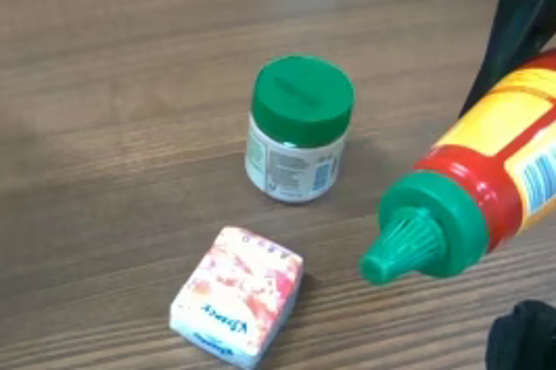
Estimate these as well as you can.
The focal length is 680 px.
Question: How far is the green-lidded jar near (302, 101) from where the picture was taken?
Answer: 43.9 centimeters or so.

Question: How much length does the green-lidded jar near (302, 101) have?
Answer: around 9.9 centimeters

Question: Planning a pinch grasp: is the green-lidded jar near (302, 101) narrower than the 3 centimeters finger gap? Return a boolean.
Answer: False

